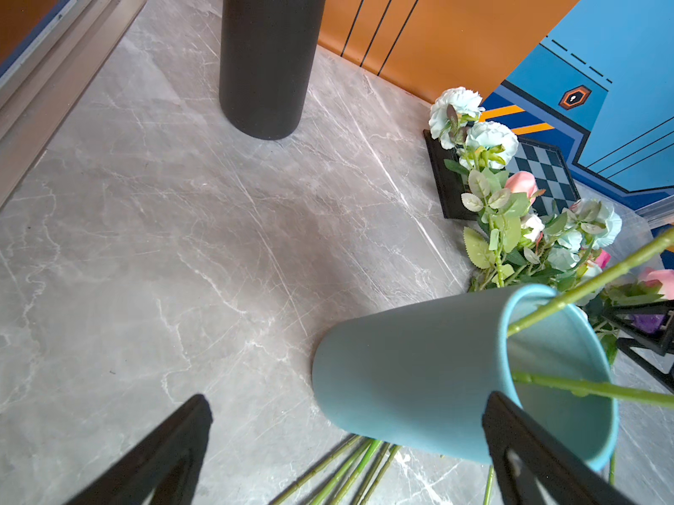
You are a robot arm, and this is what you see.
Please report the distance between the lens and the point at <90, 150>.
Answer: 286mm
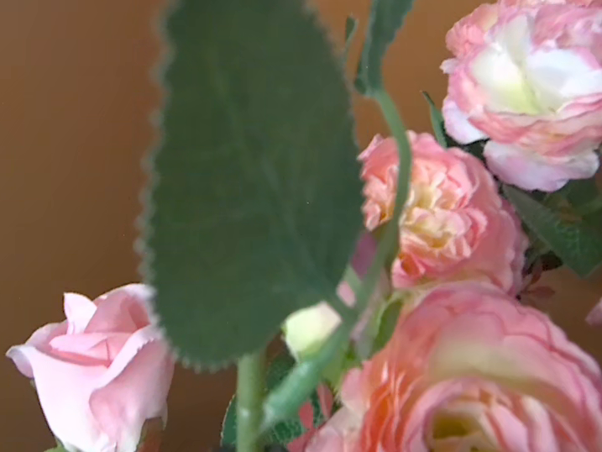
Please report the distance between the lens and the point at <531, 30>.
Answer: 201mm
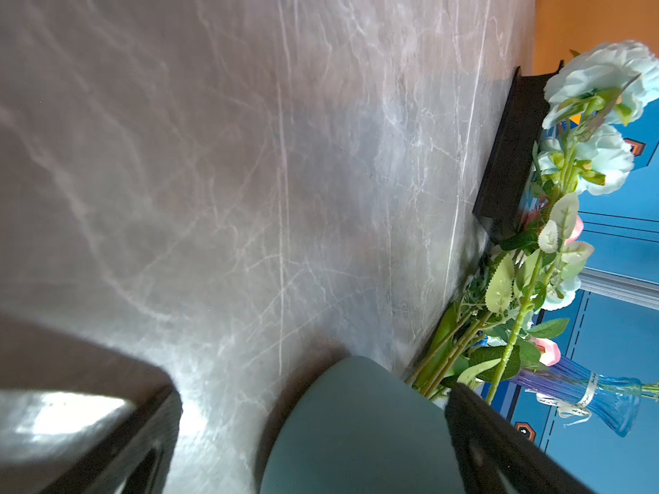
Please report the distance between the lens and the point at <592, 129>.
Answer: 238mm
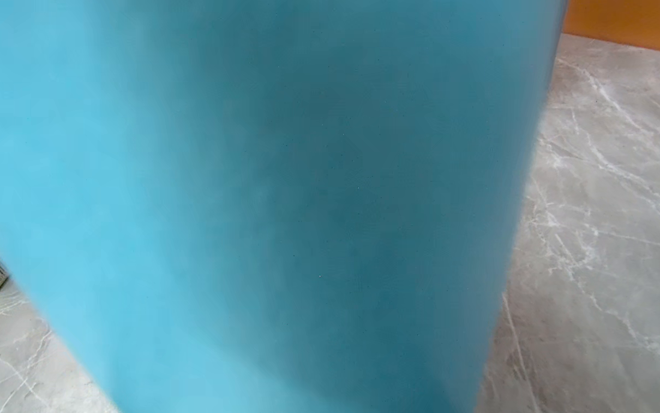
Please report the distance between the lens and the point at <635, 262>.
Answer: 215mm
